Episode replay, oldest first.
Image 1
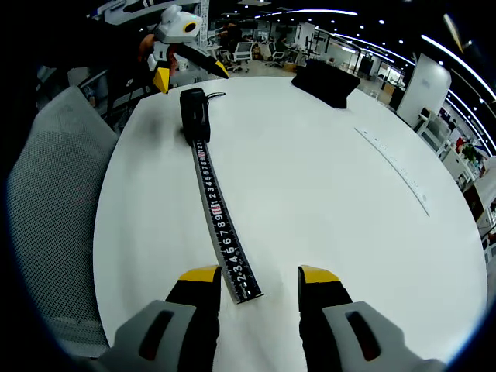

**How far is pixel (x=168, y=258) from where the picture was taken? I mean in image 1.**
roughly 0.149 metres

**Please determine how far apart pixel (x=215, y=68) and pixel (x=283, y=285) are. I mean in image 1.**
roughly 0.399 metres

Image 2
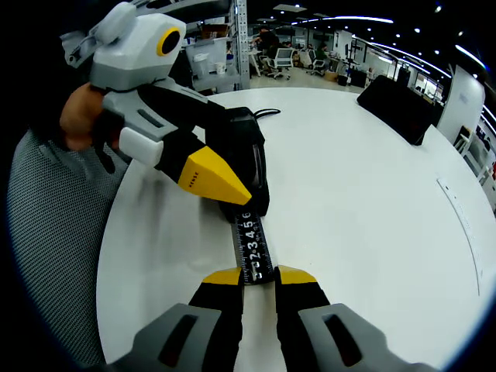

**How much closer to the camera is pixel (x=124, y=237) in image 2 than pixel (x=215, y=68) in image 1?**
0.136 metres

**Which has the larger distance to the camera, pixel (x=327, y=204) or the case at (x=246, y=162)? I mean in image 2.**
pixel (x=327, y=204)

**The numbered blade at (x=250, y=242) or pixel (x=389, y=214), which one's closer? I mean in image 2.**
the numbered blade at (x=250, y=242)

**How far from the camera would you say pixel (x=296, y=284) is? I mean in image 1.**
roughly 0.144 metres

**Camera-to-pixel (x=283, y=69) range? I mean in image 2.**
roughly 3.225 metres

